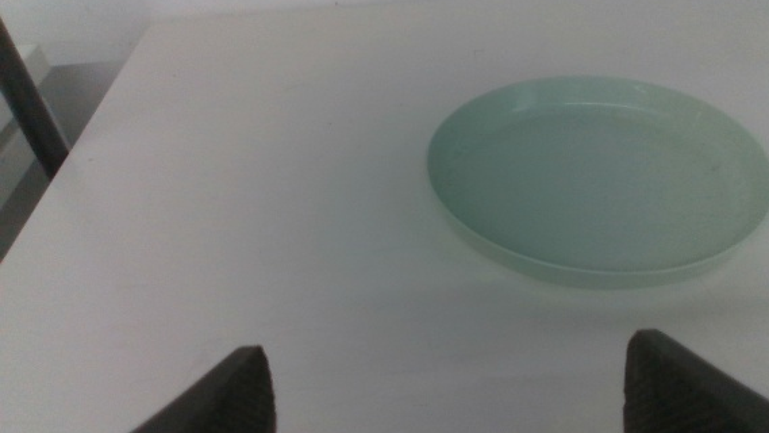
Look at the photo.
Since the mint green bowl at (602, 179) won't move, the dark bar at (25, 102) must go to the right in the image to meet it.
In this shot, the vertical image direction of the dark bar with respect to the mint green bowl at (602, 179) is up.
